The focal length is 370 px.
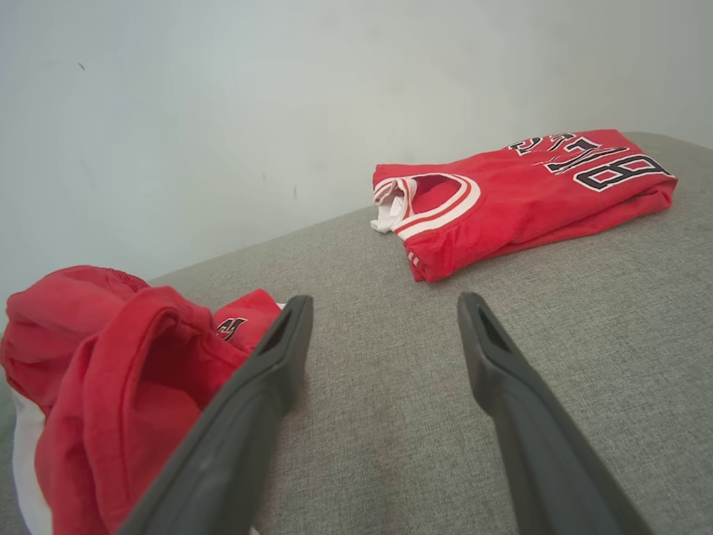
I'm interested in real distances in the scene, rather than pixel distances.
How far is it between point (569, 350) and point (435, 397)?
6.9cm

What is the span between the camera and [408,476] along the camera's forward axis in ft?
0.495

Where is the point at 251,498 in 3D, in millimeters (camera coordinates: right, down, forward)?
(-19, 43, 69)

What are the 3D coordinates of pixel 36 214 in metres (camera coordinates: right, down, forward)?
(-0.460, -0.077, 0.558)

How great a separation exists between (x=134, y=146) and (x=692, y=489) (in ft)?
2.043

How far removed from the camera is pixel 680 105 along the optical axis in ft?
1.541

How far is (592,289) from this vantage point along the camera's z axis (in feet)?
0.626

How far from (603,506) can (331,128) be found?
51.0cm

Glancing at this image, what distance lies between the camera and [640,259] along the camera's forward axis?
0.644ft

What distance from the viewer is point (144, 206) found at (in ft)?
1.818

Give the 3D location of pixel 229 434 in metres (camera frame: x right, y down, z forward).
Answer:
(-0.022, 0.030, 0.068)

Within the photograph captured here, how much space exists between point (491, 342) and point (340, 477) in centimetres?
11.4

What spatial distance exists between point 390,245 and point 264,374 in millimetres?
226

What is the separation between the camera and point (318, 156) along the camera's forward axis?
0.520m

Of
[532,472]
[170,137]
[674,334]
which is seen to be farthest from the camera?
[170,137]

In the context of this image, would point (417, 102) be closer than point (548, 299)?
No

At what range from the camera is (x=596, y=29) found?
1.413 feet

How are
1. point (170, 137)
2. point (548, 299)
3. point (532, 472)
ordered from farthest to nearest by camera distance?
point (170, 137)
point (548, 299)
point (532, 472)

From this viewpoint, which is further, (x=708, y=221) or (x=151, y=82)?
(x=151, y=82)

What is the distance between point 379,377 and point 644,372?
0.125 metres

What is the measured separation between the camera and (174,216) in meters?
0.563

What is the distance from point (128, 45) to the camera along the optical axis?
45.1 cm

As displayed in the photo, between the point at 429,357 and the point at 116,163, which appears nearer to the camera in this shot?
the point at 429,357
